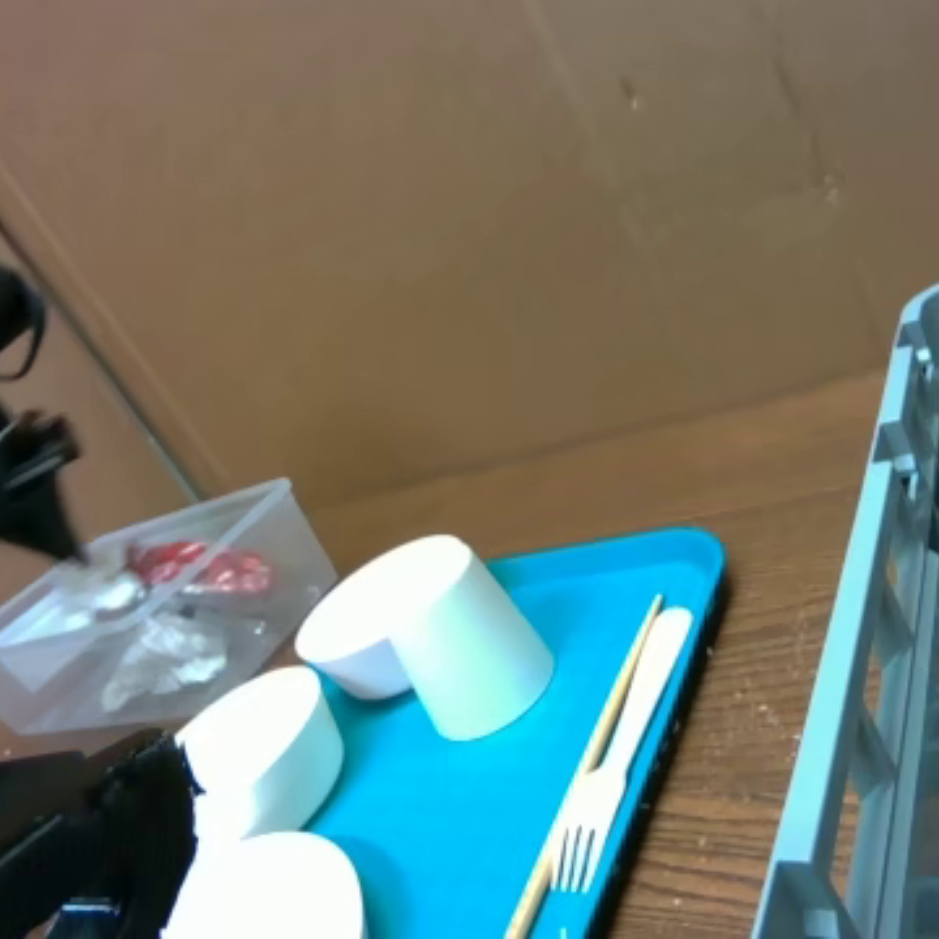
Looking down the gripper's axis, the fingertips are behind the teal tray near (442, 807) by 22.8 centimetres.
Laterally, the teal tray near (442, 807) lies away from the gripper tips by 7.1 centimetres to the left.
